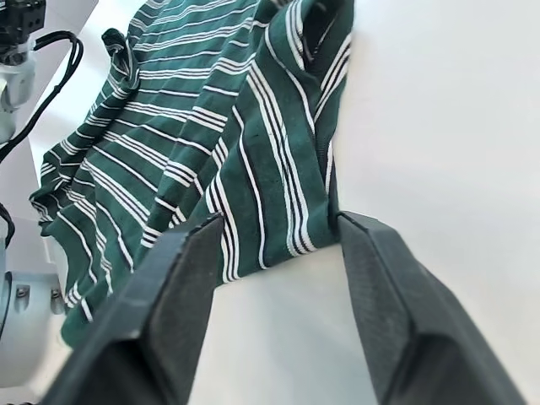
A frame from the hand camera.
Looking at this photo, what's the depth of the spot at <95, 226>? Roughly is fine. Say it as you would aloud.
twenty-one centimetres
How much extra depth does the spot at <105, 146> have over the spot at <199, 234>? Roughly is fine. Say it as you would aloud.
sixteen centimetres
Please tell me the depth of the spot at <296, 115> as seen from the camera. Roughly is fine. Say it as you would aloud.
twelve centimetres
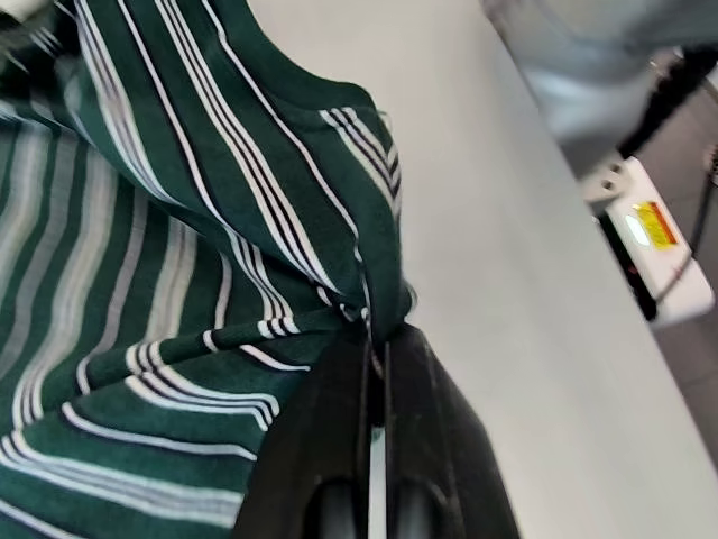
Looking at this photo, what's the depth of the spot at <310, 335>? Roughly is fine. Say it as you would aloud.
eleven centimetres
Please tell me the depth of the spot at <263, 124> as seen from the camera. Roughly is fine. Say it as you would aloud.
fourteen centimetres
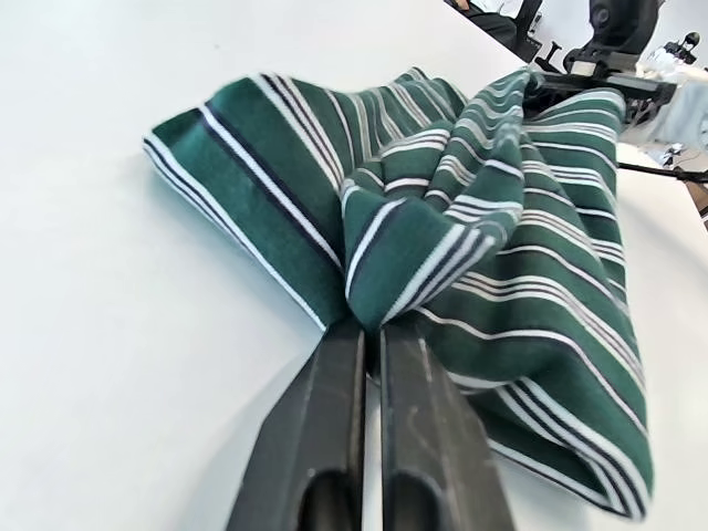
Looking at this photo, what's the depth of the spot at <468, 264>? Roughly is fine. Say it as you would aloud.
eight centimetres
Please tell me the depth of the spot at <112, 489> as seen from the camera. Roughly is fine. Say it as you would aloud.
seven centimetres
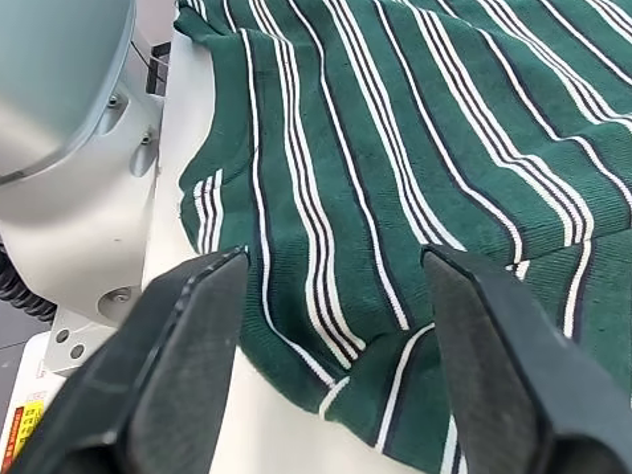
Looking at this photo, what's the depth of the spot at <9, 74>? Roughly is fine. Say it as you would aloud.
eleven centimetres
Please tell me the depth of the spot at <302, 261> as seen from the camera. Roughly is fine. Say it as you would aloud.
twelve centimetres
